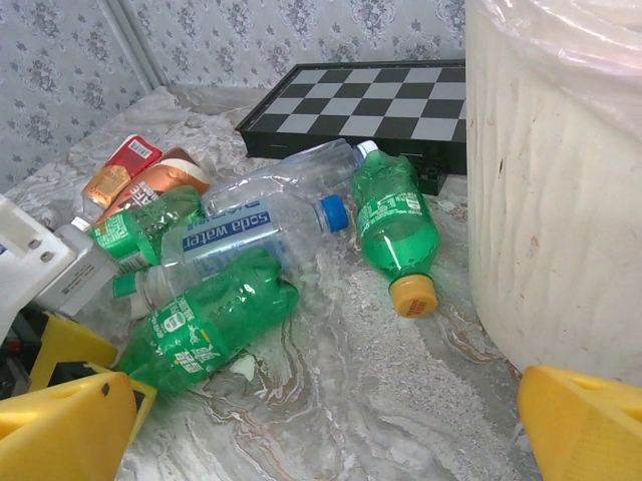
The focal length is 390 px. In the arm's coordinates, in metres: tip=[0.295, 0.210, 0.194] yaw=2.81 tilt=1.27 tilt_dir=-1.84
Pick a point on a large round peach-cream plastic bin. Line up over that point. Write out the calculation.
Large round peach-cream plastic bin: at (556, 167)
Going straight down, the gripper lands: below the picture
Offset right in the picture ≈ 0.084 m
Offset up in the picture ≈ 0.072 m
Picture right, in the arm's axes = (cos(yaw), sin(yaw)) = (cos(2.81), sin(2.81)) = (-0.946, 0.326)
Picture up, in the arm's axes = (-sin(yaw), cos(yaw)) = (-0.326, -0.946)
Move = offset right × picture right + offset up × picture up = 0.084 × (-0.946, 0.326) + 0.072 × (-0.326, -0.946) = (-0.103, -0.041) m
New position = tip + move = (0.295, 0.210) + (-0.103, -0.041) = (0.192, 0.169) m
Distance to move = √((-0.103)² + (-0.041)²) = 0.111 m
Lined up before the move (within 0.02 m)? 0.111 ≥ 0.02, so no
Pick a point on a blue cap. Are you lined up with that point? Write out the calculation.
Blue cap: at (333, 205)
Going straight down, the gripper lands: below the picture
Offset right in the picture ≈ -0.015 m
Offset up in the picture ≈ 0.228 m
Picture right, in the arm's axes = (cos(yaw), sin(yaw)) = (cos(2.81), sin(2.81)) = (-0.946, 0.326)
Picture up, in the arm's axes = (-sin(yaw), cos(yaw)) = (-0.326, -0.946)
Move = offset right × picture right + offset up × picture up = -0.015 × (-0.946, 0.326) + 0.228 × (-0.326, -0.946) = (-0.060, -0.221) m
New position = tip + move = (0.295, 0.210) + (-0.060, -0.221) = (0.235, -0.011) m
Distance to move = √((-0.060)² + (-0.221)²) = 0.229 m
Lined up (within 0.02 m)? 0.229 ≥ 0.02, so no
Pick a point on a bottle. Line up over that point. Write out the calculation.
Bottle: at (191, 336)
Going straight down, the gripper lands: below the picture
Offset right in the picture ≈ -0.114 m
Offset up in the picture ≈ 0.105 m
Picture right, in the arm's axes = (cos(yaw), sin(yaw)) = (cos(2.81), sin(2.81)) = (-0.946, 0.326)
Picture up, in the arm's axes = (-sin(yaw), cos(yaw)) = (-0.326, -0.946)
Move = offset right × picture right + offset up × picture up = -0.114 × (-0.946, 0.326) + 0.105 × (-0.326, -0.946) = (0.074, -0.136) m
New position = tip + move = (0.295, 0.210) + (0.074, -0.136) = (0.369, 0.074) m
Distance to move = √(0.074² + (-0.136)²) = 0.155 m
Lined up before the move (within 0.02 m)? 0.155 ≥ 0.02, so no
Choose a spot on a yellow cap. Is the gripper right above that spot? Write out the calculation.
Yellow cap: at (413, 293)
Going straight down, the gripper lands: below the picture
Offset right in the picture ≈ 0.035 m
Offset up in the picture ≈ 0.125 m
Picture right, in the arm's axes = (cos(yaw), sin(yaw)) = (cos(2.81), sin(2.81)) = (-0.946, 0.326)
Picture up, in the arm's axes = (-sin(yaw), cos(yaw)) = (-0.326, -0.946)
Move = offset right × picture right + offset up × picture up = 0.035 × (-0.946, 0.326) + 0.125 × (-0.326, -0.946) = (-0.074, -0.107) m
New position = tip + move = (0.295, 0.210) + (-0.074, -0.107) = (0.221, 0.103) m
Distance to move = √((-0.074)² + (-0.107)²) = 0.130 m
Lined up (within 0.02 m)? 0.130 ≥ 0.02, so no
